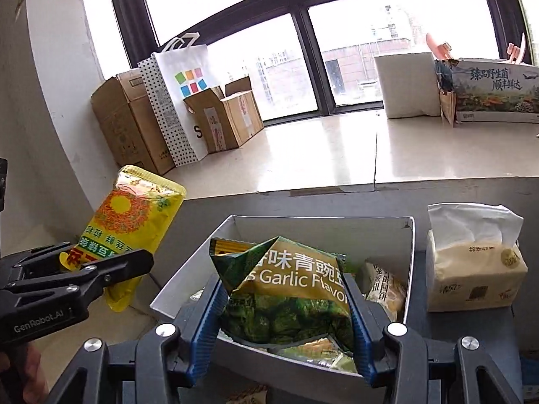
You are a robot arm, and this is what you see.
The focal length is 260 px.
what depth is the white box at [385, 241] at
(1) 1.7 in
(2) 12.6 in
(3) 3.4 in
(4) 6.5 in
2

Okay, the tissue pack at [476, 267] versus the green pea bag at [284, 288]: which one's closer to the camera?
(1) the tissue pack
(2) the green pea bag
2

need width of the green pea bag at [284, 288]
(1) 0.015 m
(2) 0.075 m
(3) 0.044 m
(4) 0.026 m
3

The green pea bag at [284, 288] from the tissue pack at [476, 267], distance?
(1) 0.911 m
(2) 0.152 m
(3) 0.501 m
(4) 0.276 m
4

